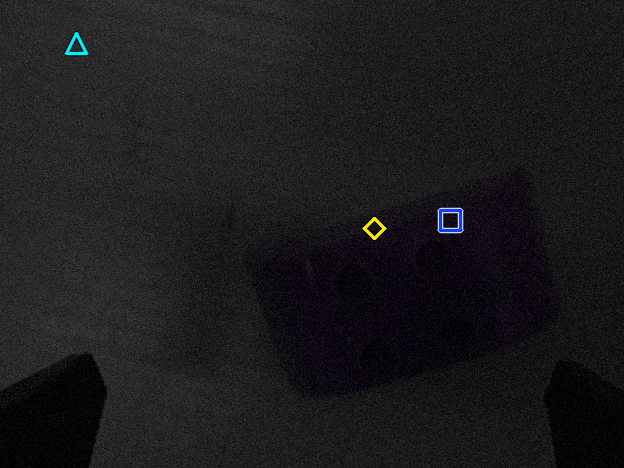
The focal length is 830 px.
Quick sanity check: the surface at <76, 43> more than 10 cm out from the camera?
Yes.
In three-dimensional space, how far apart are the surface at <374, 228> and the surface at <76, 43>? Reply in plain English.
A string stretched from the surface at <374, 228> to the surface at <76, 43> would measure 7.3 cm.
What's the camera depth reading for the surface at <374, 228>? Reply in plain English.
The surface at <374, 228> sits 15.8 cm from the camera.
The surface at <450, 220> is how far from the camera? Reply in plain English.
Relative to the camera, the surface at <450, 220> sits at a depth of 15.6 cm.
